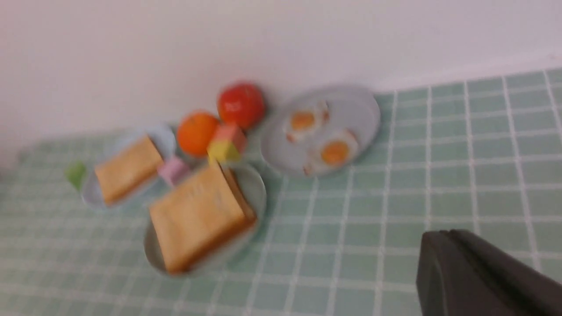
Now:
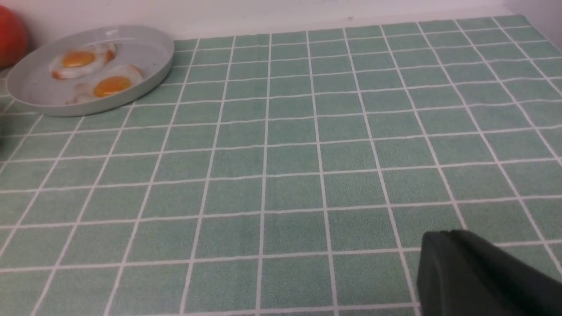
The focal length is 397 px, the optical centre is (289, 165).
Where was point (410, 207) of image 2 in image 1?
out of view
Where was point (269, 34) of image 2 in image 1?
[464, 82]
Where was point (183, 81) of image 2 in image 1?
[388, 142]
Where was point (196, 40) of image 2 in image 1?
[394, 92]
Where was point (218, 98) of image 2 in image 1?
[423, 163]
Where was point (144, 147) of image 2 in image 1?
[369, 212]
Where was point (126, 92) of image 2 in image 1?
[348, 160]
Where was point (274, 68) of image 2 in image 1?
[473, 124]
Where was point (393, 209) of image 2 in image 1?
out of view
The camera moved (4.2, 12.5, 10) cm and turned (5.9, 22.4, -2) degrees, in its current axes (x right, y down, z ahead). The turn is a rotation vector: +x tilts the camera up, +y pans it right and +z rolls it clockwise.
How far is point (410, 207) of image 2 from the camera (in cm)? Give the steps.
Match in image 1: out of view, so can't triangulate
Depth ≈ 30.4 cm
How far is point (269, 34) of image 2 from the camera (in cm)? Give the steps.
Match in image 1: (464, 82)
Lens distortion: small
Without the rotation = (464, 82) rotated by (-5.9, -22.4, 2) degrees = (299, 133)
Parallax in y = 133 - 34 = 99 px
Pixels from centre = 133 - 165 = -32 px
Depth = (focal length · move down - pixels from centre · move ahead) / parallax = (397 · 12.5 - (-32) · 10) / 99 = (4962.5 - (-320)) / 99 = 5282.5 / 99 = 53.4 cm
